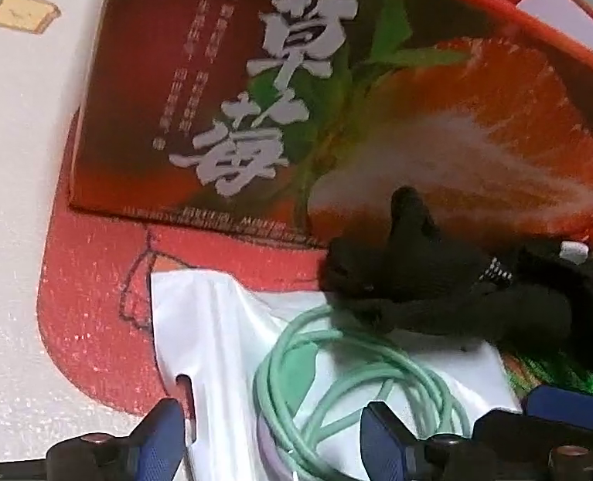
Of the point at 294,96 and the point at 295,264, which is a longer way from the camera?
the point at 295,264
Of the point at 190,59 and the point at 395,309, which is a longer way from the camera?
the point at 395,309
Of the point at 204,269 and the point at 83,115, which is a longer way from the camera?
the point at 204,269
